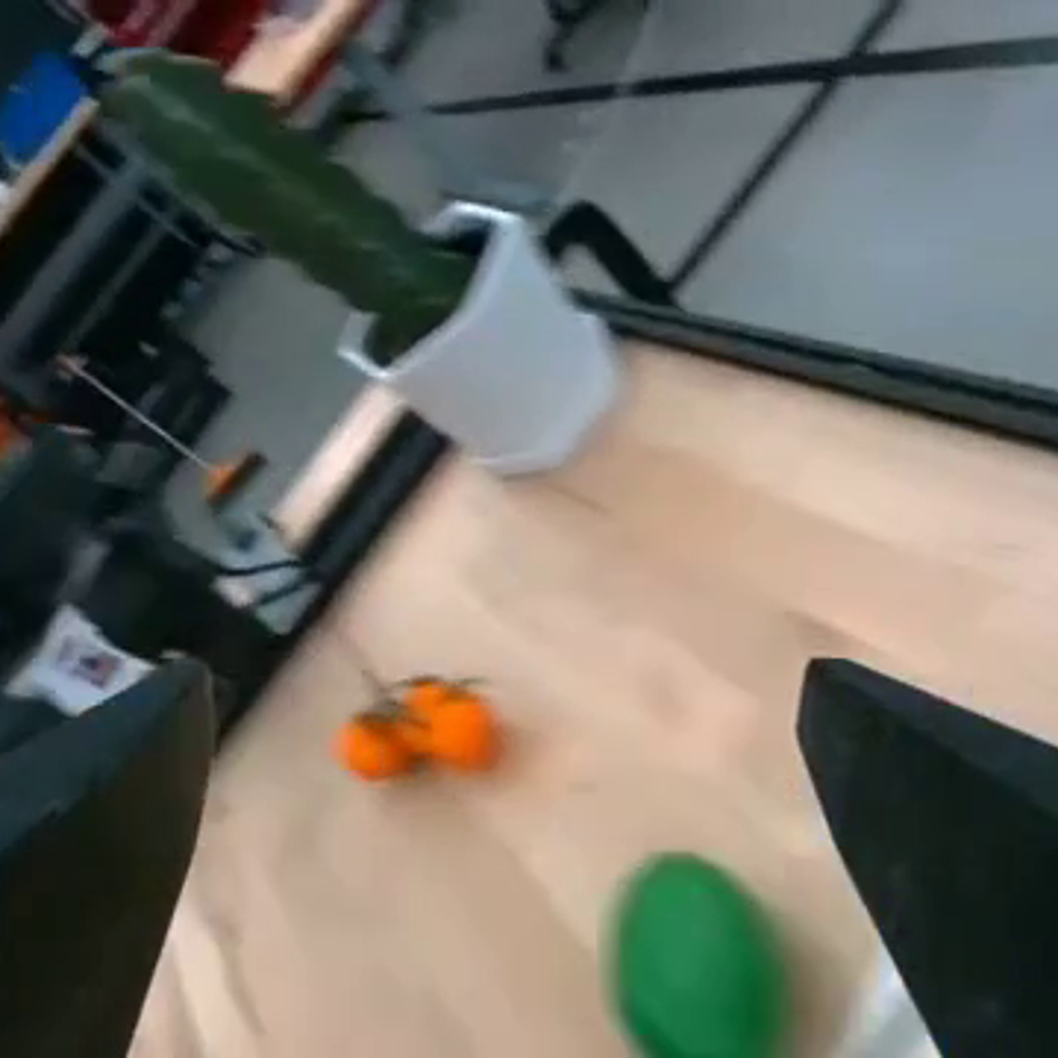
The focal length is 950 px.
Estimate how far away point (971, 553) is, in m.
0.41
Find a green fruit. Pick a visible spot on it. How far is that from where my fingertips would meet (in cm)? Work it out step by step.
Where the fingertips would meet: at (504, 696), depth ≈ 10.9 cm
Green fruit: at (697, 980), depth ≈ 34.1 cm
Ahead = object depth - fingertip depth = 34.1 - 10.9 = 23.2 cm
Right of the fingertips ≈ 9.2 cm
Down from the fingertips ≈ 14.2 cm
Total distance = sqrt(ahead^2 + right^2 + down^2) = sqrt(23.2^2 + 9.2^2 + 14.2^2) = 28.7 cm
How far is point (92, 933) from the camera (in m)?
0.08
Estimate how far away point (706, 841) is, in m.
0.43
